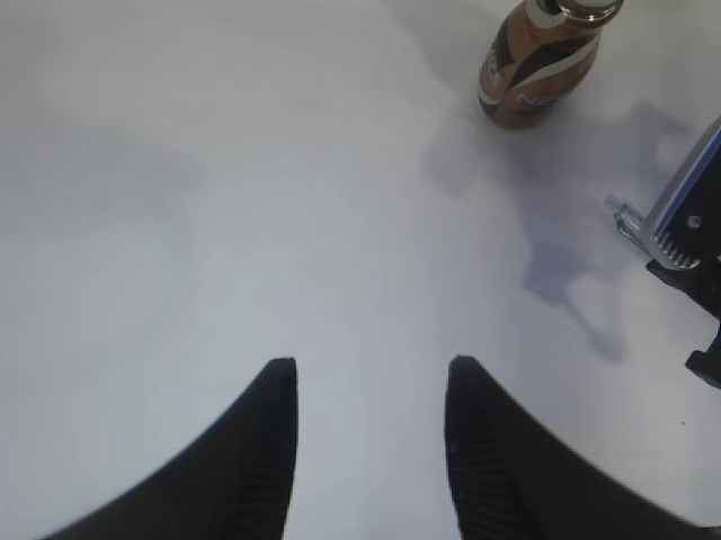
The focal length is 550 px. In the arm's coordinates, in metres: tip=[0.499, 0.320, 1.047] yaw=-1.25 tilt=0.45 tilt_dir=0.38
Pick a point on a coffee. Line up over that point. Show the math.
Coffee: pixel (539, 62)
Where the gripper would land: (376, 328)
Error right in the picture: about 0.086 m
Error up in the picture: about 0.147 m
Picture right, in the arm's axes = (cos(yaw), sin(yaw)) = (cos(-1.25), sin(-1.25)) = (0.315, -0.949)
Picture up, in the arm's axes = (-sin(yaw), cos(yaw)) = (0.949, 0.315)
Move = error right * picture right + error up * picture up = 0.086 * (0.315, -0.949) + 0.147 * (0.949, 0.315) = (0.167, -0.035) m
Target = tip + move = (0.499, 0.320) + (0.167, -0.035) = (0.666, 0.285) m
Distance to move = sqrt(0.167^2 + (-0.035)^2) = 0.171 m
Lined up before moving (within 0.02 m)? 0.171 >= 0.02, so no
